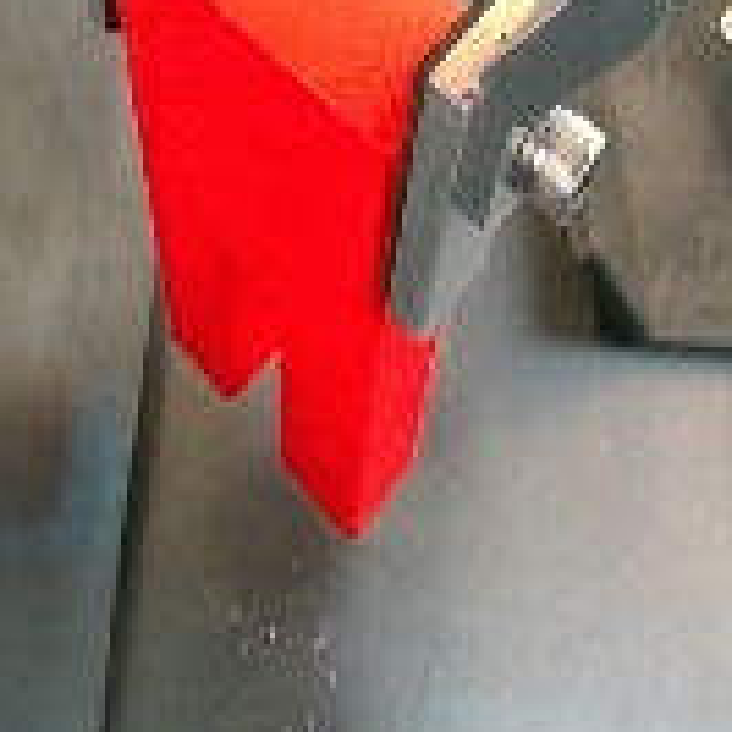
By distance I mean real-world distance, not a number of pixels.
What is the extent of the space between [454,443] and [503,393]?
20 mm

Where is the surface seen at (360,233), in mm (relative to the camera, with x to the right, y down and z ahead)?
(-1, -15, 133)

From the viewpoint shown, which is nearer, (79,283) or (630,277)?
(79,283)

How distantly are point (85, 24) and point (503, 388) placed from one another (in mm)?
154

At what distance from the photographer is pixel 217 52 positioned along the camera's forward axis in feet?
0.437

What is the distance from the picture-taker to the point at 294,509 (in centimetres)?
24.2

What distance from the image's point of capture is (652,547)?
0.248m

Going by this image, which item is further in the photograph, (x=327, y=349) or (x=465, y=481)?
(x=465, y=481)

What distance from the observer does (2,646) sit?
0.618ft

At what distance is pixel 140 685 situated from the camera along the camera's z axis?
0.219 metres

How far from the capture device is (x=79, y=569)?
0.687 feet

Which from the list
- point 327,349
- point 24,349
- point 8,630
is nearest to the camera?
point 327,349

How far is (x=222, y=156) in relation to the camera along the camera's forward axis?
0.150 metres

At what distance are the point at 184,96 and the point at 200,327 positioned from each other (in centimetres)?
6.5

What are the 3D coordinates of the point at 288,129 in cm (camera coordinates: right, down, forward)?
(-1.2, -2.7, 13.1)

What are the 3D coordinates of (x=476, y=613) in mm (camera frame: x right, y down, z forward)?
(28, 48, 235)

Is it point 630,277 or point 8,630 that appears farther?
point 630,277

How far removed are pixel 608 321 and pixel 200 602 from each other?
13.9 cm

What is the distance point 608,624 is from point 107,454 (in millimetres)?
135

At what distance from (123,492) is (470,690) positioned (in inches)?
3.82

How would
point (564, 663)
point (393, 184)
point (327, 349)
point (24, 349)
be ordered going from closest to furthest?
1. point (393, 184)
2. point (327, 349)
3. point (24, 349)
4. point (564, 663)

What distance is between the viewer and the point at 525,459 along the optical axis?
255mm

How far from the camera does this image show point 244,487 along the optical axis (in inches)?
9.57
